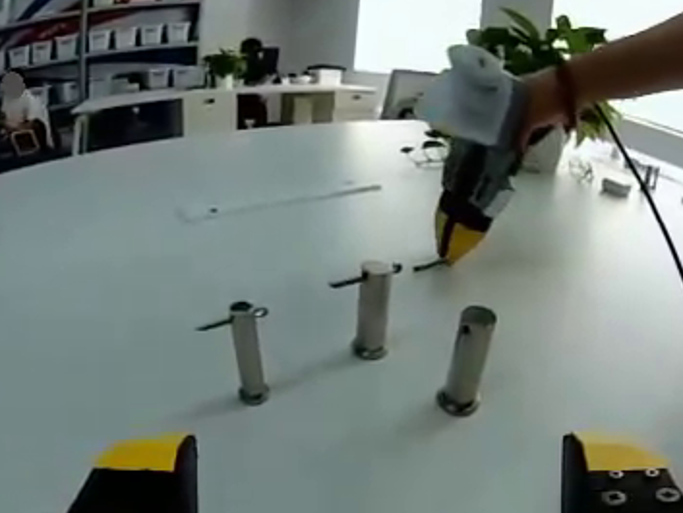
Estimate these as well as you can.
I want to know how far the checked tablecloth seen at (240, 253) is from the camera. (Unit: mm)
no checked tablecloth in view
